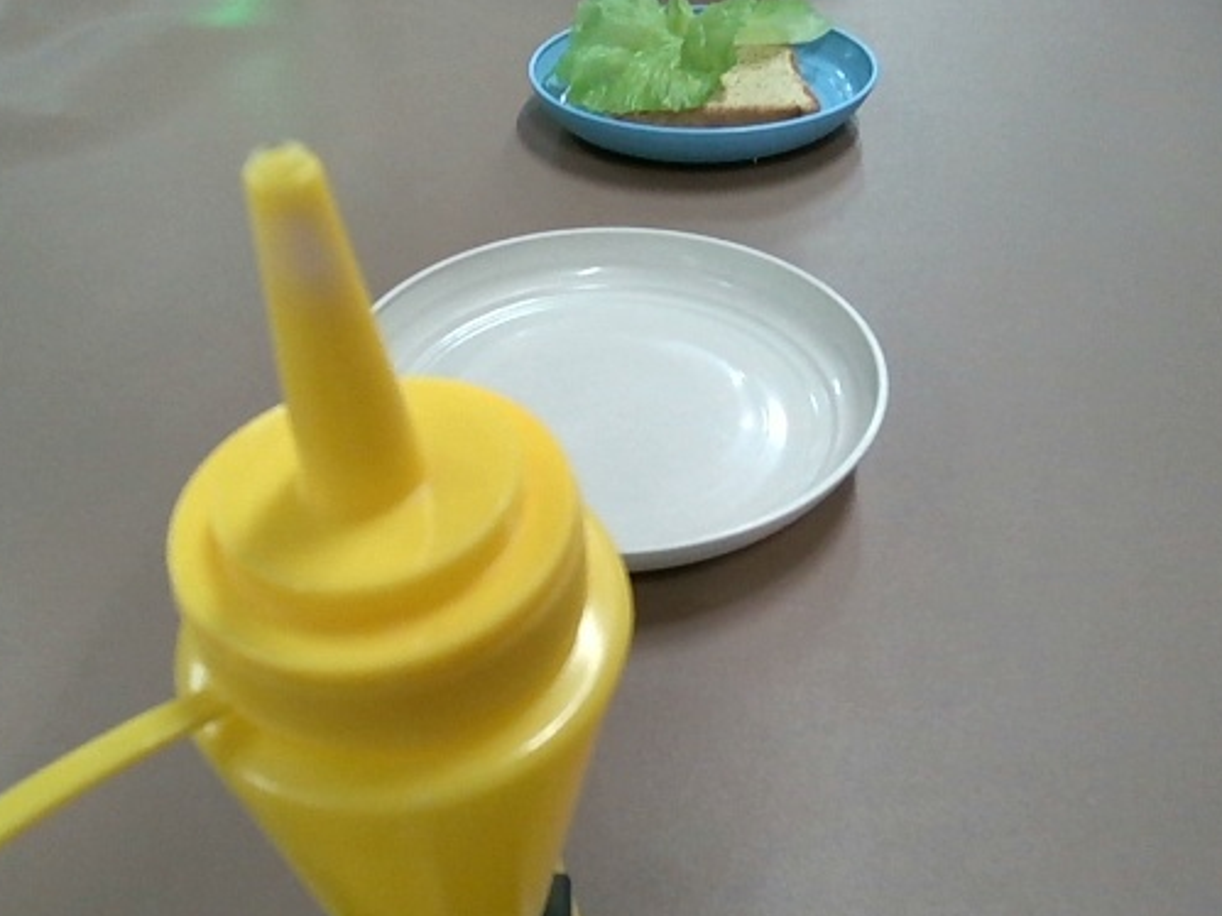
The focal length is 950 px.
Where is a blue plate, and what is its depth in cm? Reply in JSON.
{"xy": [836, 62], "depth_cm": 54.4}
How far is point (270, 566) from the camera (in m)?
0.078
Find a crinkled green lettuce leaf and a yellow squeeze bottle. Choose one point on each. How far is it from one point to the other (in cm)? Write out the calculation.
Crinkled green lettuce leaf: pixel (640, 55), depth ≈ 52.6 cm
Yellow squeeze bottle: pixel (400, 584), depth ≈ 7.8 cm
Offset in the image plane ≈ 30.3 cm
Depth offset = 52.6 - 7.8 = 44.8 cm
Total distance = √(offset in the image plane² + depth offset²) = √(30.3² + 44.8²) = 54.1 cm
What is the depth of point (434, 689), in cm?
8.1
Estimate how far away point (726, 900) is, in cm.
23.0
